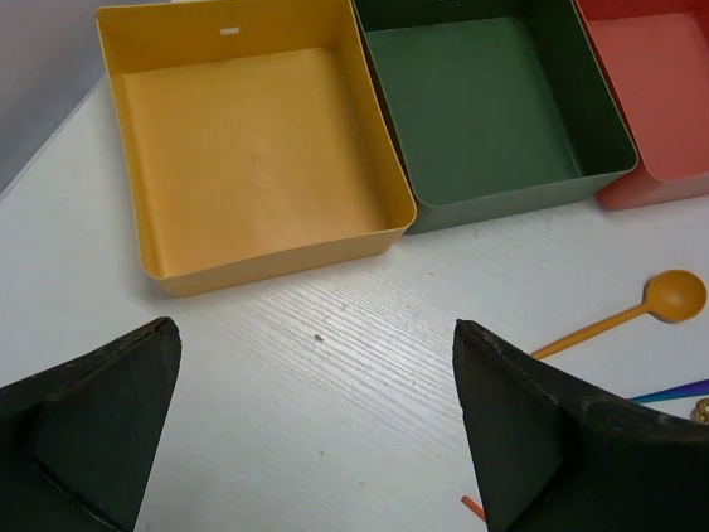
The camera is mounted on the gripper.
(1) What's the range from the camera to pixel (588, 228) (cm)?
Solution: 42.6 cm
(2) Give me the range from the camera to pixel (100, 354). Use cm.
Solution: 10.7 cm
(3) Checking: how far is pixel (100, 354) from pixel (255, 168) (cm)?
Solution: 29.7 cm
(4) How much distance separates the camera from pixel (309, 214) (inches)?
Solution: 15.1 in
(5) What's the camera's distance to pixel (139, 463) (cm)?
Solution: 11.7 cm
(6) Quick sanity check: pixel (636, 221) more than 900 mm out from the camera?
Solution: no
